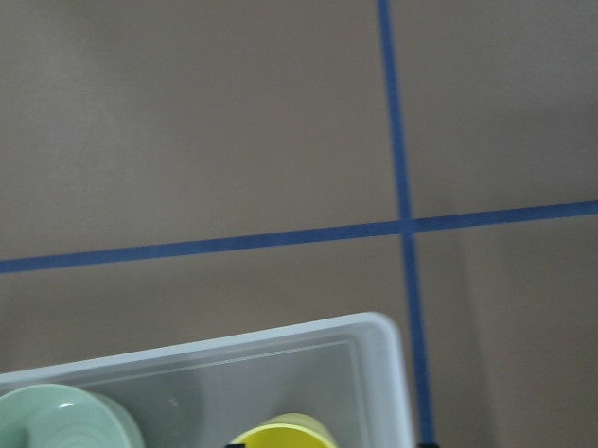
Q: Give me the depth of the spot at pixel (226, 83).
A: 36.0 centimeters
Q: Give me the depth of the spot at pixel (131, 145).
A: 35.3 centimeters
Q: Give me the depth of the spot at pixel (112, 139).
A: 35.4 centimeters
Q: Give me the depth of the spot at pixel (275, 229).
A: 33.2 centimeters
